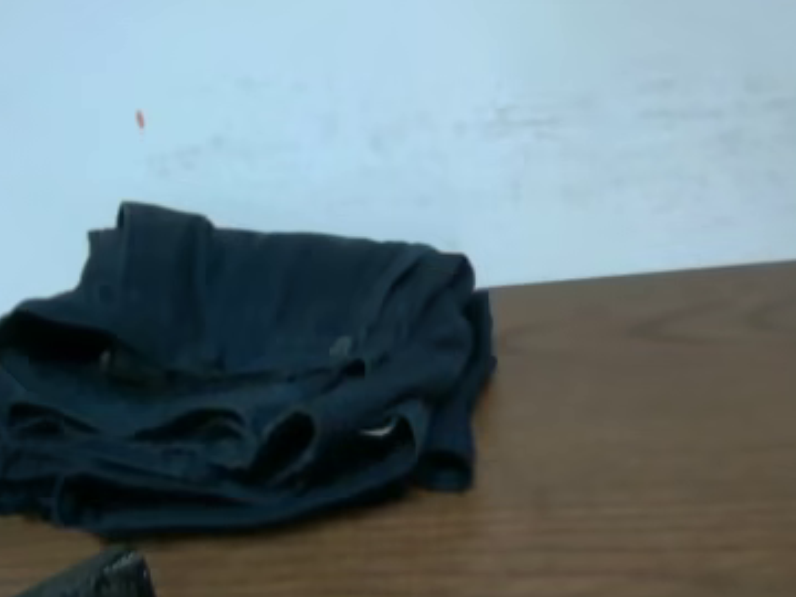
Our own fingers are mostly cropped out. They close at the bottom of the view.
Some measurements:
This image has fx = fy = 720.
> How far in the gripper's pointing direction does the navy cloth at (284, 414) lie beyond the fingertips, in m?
0.209 m
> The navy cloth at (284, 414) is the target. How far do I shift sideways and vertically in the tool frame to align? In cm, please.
9.6 cm left; 10.9 cm down
